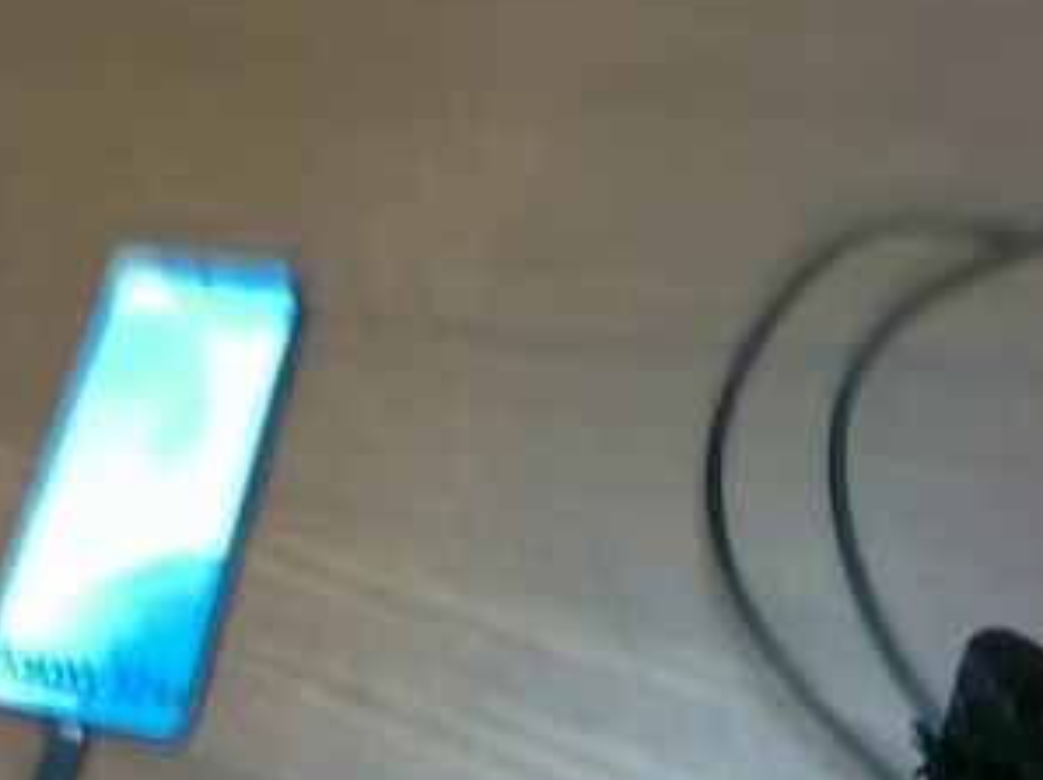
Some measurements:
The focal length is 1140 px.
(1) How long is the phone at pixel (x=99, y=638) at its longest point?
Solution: Best guess, 17.0 cm.
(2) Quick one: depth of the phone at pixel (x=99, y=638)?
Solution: 35.6 cm from the camera.
